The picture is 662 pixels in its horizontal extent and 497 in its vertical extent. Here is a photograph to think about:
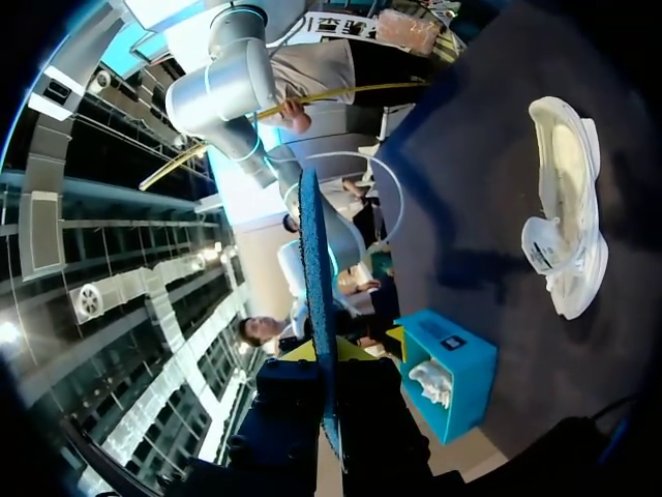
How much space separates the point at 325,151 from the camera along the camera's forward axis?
2.042 meters

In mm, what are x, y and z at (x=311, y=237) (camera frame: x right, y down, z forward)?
(-6, -5, 75)

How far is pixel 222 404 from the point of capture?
419.0 centimetres

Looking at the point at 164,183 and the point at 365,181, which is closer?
the point at 365,181

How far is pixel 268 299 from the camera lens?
2.498 meters

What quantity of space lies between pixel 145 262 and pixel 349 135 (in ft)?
15.718

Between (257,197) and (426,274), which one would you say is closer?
(426,274)

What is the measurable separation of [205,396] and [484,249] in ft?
17.667

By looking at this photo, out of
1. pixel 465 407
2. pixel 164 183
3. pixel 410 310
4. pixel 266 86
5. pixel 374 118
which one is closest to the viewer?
pixel 266 86

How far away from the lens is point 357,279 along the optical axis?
2123mm

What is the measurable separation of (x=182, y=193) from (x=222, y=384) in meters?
5.384

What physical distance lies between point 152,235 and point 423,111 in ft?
18.527

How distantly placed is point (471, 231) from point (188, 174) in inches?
270.68

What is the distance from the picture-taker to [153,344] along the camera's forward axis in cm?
308.1

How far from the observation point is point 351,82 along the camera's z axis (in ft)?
2.465

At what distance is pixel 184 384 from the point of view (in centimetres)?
320.9

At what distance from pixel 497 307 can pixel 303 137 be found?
2089 millimetres

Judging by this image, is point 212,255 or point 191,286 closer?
point 191,286

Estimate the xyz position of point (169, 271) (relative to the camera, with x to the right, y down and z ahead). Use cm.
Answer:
(-341.1, 39.0, 375.0)

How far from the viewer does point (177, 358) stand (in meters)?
3.152

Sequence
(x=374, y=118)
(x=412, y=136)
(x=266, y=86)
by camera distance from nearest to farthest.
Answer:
(x=266, y=86), (x=412, y=136), (x=374, y=118)

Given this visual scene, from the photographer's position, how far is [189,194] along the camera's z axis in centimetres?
520.0

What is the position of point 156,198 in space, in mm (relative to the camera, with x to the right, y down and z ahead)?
(-3795, -1214, 3600)
